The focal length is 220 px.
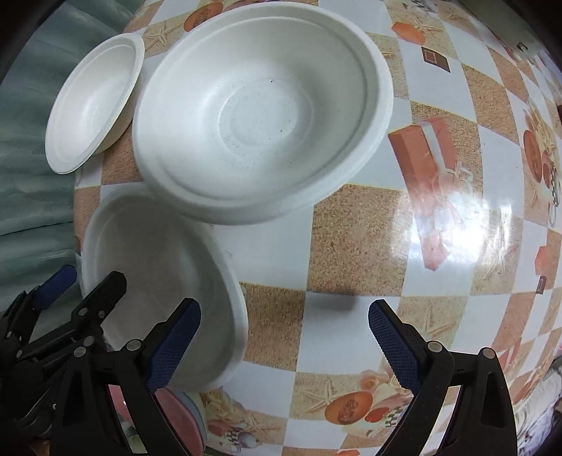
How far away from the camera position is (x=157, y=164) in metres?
0.108

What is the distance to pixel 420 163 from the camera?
0.109 meters

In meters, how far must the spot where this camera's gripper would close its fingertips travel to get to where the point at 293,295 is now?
0.006

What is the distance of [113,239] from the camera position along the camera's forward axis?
0.447 ft

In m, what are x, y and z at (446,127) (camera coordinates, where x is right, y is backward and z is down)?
(0.112, -0.102, -0.077)

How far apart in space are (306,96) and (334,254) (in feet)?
0.324

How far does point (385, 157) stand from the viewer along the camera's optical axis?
11.4 cm

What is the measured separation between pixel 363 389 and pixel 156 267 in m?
0.183

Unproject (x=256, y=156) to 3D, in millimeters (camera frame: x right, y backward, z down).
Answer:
(-15, -119, -48)

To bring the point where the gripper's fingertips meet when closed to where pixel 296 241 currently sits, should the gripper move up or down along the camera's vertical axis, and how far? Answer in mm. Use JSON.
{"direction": "up", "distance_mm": 35}

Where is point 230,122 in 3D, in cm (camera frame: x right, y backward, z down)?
(-3.3, -12.0, -7.4)

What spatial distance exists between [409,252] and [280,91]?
0.422 ft

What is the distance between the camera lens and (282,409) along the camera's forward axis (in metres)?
0.142

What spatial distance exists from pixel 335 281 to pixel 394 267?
0.125 ft

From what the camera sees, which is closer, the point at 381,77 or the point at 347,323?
the point at 381,77

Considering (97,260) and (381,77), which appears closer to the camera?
(381,77)

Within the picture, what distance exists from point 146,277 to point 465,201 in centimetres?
23.6

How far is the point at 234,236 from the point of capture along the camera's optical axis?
134mm

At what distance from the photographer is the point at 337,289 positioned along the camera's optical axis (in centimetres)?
12.7

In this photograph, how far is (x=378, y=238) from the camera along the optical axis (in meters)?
0.120

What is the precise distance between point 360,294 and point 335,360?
0.052 metres

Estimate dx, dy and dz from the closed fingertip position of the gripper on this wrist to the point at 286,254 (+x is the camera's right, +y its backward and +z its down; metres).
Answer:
(0.001, -0.001, -0.027)

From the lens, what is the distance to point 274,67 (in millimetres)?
109

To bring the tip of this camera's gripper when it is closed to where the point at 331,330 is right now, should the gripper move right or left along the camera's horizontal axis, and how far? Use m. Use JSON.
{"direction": "right", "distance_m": 0.030}
